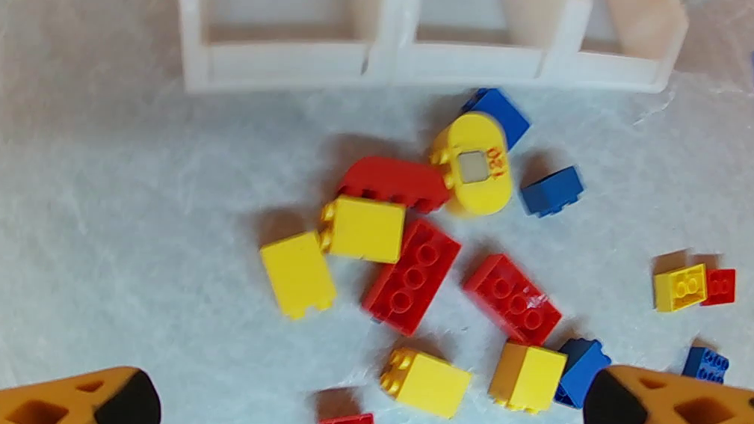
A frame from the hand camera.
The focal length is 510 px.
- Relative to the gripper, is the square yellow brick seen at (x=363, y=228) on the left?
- nope
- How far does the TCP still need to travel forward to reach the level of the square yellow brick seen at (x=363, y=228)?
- That'd be 0.16 m.
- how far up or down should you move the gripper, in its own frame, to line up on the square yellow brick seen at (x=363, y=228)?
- Move the gripper 0.08 m down.
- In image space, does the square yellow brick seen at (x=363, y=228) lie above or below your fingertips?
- The square yellow brick seen at (x=363, y=228) appears above the fingertips in the 2D image.
